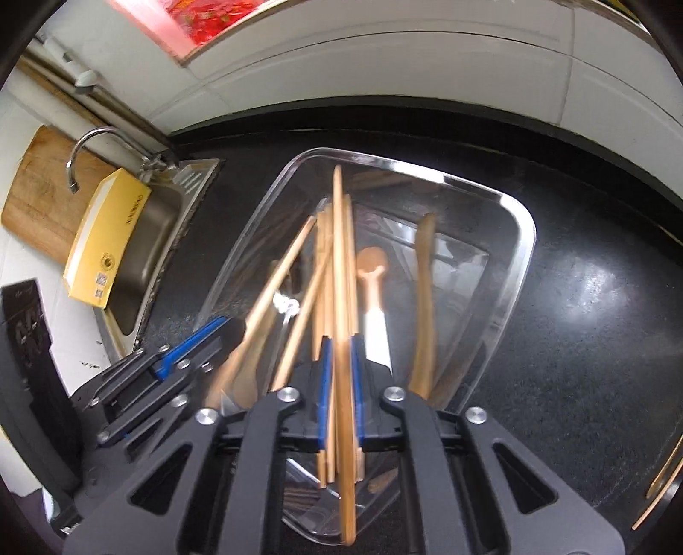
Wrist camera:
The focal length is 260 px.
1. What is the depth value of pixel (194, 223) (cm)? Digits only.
33.5
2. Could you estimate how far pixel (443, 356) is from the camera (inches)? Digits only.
6.6
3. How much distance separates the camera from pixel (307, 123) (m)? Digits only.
0.288
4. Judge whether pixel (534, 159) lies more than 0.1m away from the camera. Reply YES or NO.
YES
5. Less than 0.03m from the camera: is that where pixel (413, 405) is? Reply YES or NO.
NO
